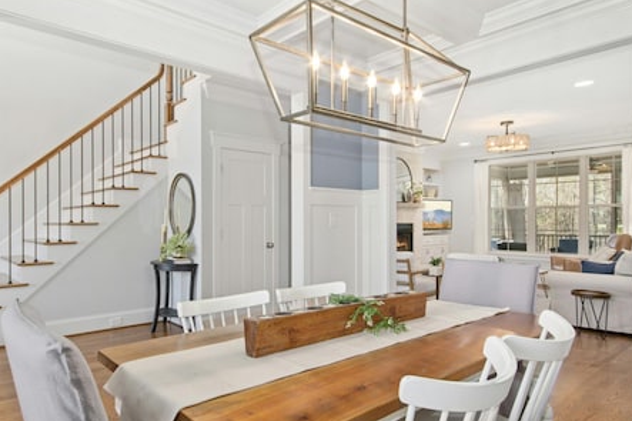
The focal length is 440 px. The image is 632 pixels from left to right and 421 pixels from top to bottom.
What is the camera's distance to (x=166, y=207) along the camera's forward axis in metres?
5.12

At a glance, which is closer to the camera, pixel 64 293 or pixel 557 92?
pixel 64 293

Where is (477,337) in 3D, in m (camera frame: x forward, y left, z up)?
(1.89, -0.66, -0.53)

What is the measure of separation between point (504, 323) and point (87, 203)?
4.73 m

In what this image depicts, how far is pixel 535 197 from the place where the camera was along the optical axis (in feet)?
30.2

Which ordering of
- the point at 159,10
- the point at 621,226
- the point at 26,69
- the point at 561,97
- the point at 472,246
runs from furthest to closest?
the point at 472,246
the point at 621,226
the point at 561,97
the point at 26,69
the point at 159,10

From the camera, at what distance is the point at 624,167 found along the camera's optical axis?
26.6 feet

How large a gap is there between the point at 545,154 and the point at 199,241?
23.9ft

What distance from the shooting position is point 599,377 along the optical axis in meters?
3.64

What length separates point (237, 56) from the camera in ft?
10.6

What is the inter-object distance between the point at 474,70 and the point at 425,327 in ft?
7.53

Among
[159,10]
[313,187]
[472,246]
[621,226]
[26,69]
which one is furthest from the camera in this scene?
[472,246]

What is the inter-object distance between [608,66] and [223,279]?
14.4ft

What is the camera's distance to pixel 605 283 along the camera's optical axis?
4968mm

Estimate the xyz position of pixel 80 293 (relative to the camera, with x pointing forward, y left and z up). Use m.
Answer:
(4.42, 2.55, -0.90)

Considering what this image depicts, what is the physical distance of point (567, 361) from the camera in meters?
4.05

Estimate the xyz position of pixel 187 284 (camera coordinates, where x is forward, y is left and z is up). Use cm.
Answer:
(455, 139, -80)

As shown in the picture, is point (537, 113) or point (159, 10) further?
point (537, 113)

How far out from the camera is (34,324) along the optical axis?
2.80ft

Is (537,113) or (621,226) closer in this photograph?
(537,113)

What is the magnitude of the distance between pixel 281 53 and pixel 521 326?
2597 mm

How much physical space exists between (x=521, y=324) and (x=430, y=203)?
25.0 ft

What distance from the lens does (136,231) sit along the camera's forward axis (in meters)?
4.96
